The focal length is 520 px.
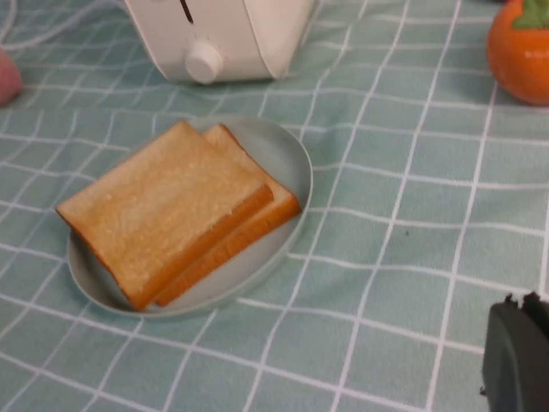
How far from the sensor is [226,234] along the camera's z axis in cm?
35.5

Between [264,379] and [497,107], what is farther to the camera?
[497,107]

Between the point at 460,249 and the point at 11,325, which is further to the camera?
the point at 11,325

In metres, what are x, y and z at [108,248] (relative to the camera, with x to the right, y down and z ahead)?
(-0.111, 0.028, 0.358)

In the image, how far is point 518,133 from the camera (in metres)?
0.37

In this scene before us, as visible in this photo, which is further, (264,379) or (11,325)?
(11,325)

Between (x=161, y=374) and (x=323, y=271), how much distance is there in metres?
0.12

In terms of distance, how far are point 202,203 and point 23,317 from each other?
0.512 feet

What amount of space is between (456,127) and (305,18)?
20.3cm

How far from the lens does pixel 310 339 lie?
0.31 meters

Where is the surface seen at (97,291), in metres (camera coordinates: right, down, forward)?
(-0.121, 0.059, 0.367)

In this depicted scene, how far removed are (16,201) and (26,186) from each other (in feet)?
0.06

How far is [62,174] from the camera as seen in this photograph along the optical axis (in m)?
0.49

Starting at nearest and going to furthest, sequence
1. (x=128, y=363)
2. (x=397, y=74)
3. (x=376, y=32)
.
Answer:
1. (x=128, y=363)
2. (x=397, y=74)
3. (x=376, y=32)

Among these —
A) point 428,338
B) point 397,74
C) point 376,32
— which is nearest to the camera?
point 428,338

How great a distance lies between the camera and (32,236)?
1.466 ft

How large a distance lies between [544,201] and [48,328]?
34.6 centimetres

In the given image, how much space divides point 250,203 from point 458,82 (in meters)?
0.20

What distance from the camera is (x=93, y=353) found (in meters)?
0.35

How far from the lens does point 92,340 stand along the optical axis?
14.13 inches

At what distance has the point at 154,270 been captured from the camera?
0.34 metres

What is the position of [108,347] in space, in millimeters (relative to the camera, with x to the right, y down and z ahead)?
(-109, 93, 351)

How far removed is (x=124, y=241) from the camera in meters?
0.36
